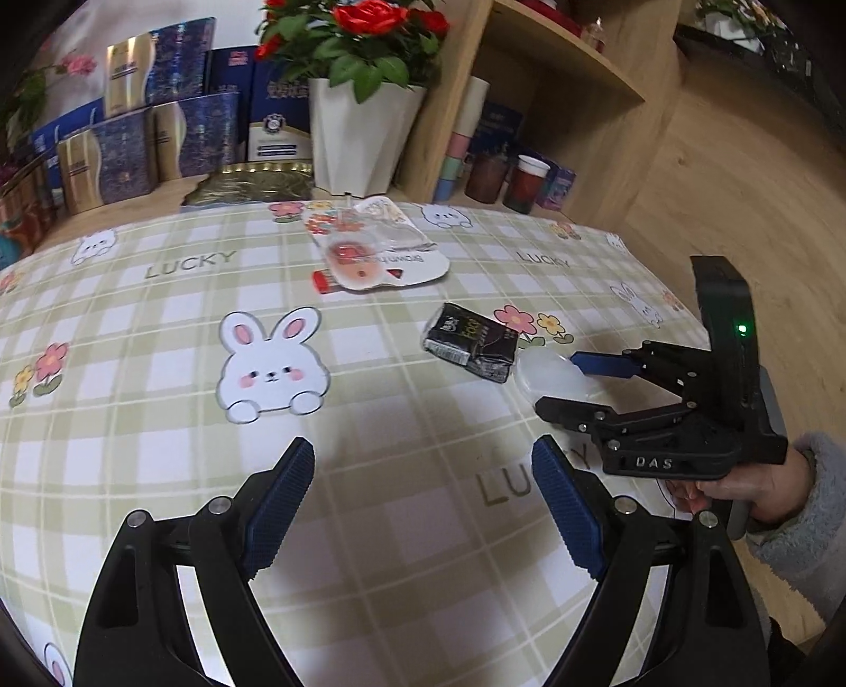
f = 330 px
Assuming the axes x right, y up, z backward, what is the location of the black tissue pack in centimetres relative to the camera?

(3.4, 0.5, -21.8)

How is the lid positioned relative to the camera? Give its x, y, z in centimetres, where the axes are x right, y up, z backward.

(9.9, -1.7, -24.1)

